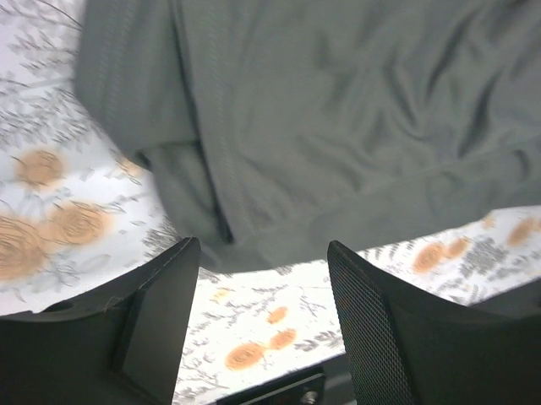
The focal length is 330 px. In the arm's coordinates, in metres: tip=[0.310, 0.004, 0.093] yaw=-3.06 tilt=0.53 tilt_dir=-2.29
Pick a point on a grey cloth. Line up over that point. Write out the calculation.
Grey cloth: pixel (296, 126)
Spot straight below the gripper: (214, 176)
Error right in the image ≈ 0.055 m
Error up in the image ≈ 0.028 m
Image right, in the arm's axes = (cos(yaw), sin(yaw)) = (cos(-3.06), sin(-3.06)) = (-0.997, -0.082)
Image up, in the arm's axes = (-sin(yaw), cos(yaw)) = (0.082, -0.997)
Move = error right * image right + error up * image up = 0.055 * (-0.997, -0.082) + 0.028 * (0.082, -0.997) = (-0.053, -0.032) m
New position = tip + move = (0.310, 0.004) + (-0.053, -0.032) = (0.257, -0.028) m
Length of the move = sqrt((-0.053)^2 + (-0.032)^2) = 0.062 m
Lined up already (within 0.02 m)? 0.062 >= 0.02, so no
